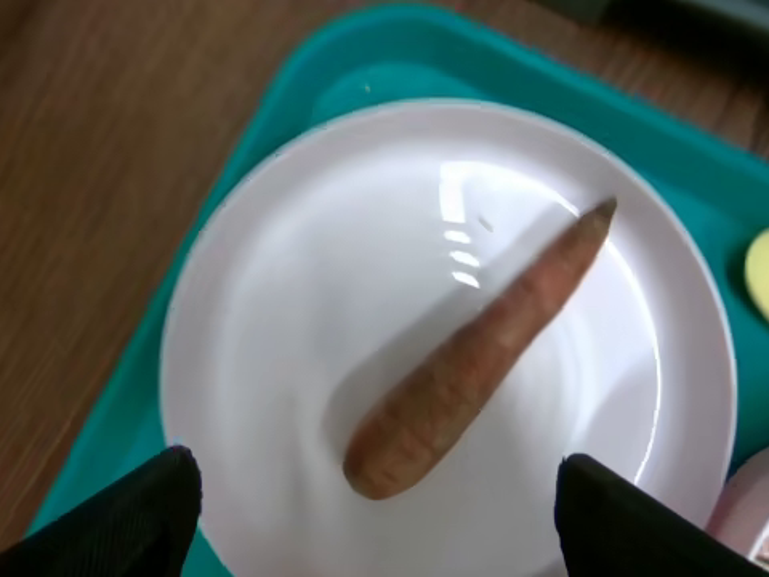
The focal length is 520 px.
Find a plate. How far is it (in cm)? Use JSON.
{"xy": [380, 226], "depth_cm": 19.1}
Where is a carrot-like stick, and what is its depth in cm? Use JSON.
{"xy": [422, 415], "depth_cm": 16.0}
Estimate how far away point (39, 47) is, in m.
0.220
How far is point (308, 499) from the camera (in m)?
0.191
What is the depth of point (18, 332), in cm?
21.7
